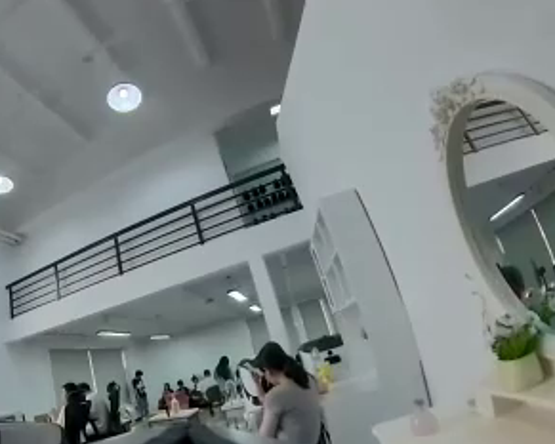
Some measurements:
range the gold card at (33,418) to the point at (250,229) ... no gold card in this image
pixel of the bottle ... (418,420)
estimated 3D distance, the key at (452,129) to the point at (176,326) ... not in this picture
